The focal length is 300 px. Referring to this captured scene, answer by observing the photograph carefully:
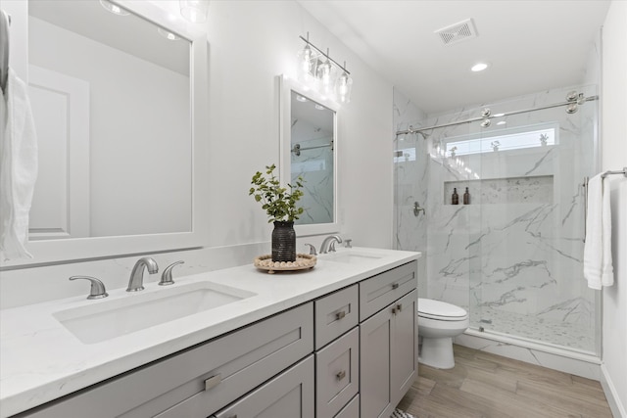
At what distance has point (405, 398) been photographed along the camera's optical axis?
1.94m

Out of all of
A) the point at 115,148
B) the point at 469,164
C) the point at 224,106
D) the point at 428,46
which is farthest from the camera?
the point at 469,164

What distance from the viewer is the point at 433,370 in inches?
89.9

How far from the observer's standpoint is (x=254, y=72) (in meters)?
1.56

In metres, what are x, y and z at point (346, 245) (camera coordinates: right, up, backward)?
(0.23, -0.26, -2.17)

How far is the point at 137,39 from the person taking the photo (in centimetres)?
113

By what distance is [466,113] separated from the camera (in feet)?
11.5

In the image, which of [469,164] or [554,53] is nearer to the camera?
[554,53]

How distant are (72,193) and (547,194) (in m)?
3.54

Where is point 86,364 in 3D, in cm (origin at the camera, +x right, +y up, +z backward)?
(-39, -27, -52)

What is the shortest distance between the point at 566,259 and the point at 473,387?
1559 millimetres

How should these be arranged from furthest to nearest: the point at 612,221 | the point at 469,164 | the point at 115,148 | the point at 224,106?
1. the point at 469,164
2. the point at 612,221
3. the point at 224,106
4. the point at 115,148

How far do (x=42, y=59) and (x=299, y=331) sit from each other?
3.78 feet

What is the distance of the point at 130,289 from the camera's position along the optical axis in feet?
3.28

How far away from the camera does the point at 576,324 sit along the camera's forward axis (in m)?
2.68

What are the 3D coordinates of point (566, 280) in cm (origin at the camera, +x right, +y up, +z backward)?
(229, -65, -275)

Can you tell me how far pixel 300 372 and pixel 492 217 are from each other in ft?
9.35

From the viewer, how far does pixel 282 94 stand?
1696 mm

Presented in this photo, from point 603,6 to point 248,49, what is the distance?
2.16 meters

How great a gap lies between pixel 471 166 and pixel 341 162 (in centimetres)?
177

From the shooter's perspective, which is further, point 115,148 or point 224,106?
point 224,106

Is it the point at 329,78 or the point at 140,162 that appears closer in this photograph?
the point at 140,162

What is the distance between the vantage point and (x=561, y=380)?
2186 mm
